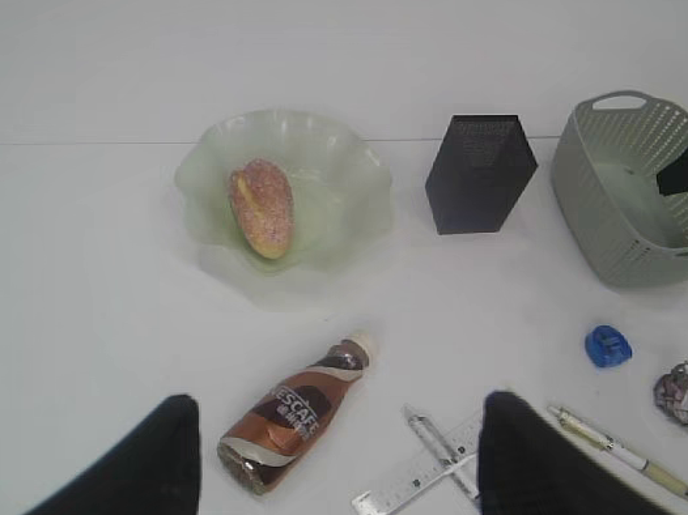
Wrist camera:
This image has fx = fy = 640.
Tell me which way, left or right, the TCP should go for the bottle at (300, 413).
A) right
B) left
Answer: B) left
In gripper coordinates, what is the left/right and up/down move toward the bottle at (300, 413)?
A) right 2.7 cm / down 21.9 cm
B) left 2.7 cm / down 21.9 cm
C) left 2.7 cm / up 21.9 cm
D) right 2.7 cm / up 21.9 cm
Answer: B) left 2.7 cm / down 21.9 cm
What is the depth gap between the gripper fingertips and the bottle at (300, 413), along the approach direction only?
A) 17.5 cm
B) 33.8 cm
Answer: B) 33.8 cm
